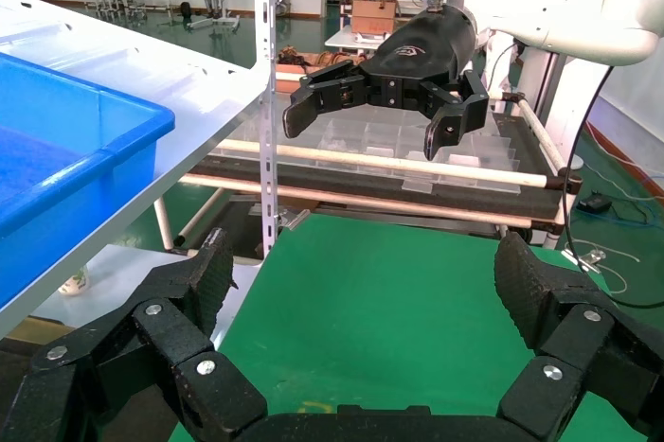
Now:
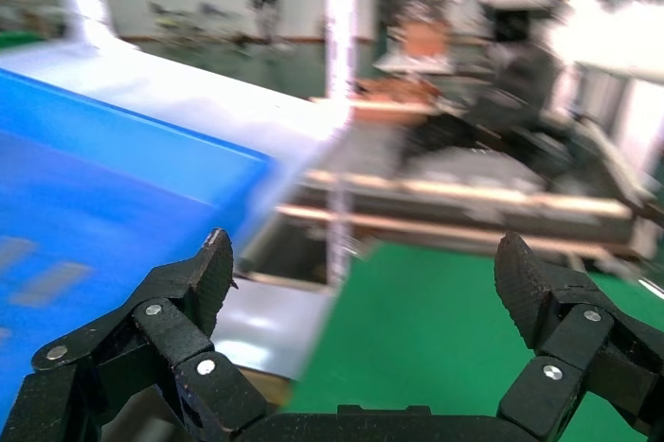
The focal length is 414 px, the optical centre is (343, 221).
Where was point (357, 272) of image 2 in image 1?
[288, 243]
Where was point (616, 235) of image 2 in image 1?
[543, 209]
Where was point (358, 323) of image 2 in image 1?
[286, 293]
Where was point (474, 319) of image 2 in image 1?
[401, 287]
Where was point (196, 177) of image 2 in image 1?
[93, 133]
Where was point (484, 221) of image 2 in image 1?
[419, 195]
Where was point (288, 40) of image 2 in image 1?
[233, 12]
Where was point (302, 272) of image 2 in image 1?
[242, 249]
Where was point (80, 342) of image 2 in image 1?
on the gripper
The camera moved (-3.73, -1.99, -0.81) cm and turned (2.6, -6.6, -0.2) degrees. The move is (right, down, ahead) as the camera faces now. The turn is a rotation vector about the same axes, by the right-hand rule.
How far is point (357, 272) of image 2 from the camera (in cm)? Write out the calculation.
Same point in image 1: (288, 243)
Lens distortion: small
Corrected for the turn = (288, 243) rotated by (-2.6, 6.6, 0.2) degrees = (336, 262)
Disparity in x = 336 - 357 = -21 px
Pixels from centre = 336 - 343 = -7 px
Depth = (focal length * move right - pixels from centre * move ahead) / disparity = (414 * (-3.73) - (-7) * (-0.81)) / (-21) = (-1544.22 - 5.67) / (-21) = -1549.89 / (-21) = 73.8 cm
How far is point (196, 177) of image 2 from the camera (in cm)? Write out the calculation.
Same point in image 1: (93, 133)
Lens distortion: small
Corrected for the turn = (93, 133) rotated by (-2.6, 6.6, 0.2) degrees = (156, 156)
Disparity in x = 156 - 196 = -40 px
Pixels from centre = 156 - 343 = -187 px
Depth = (focal length * move right - pixels from centre * move ahead) / disparity = (414 * (-3.73) - (-187) * (-0.81)) / (-40) = (-1544.22 - 151.47) / (-40) = -1695.69 / (-40) = 42.4 cm
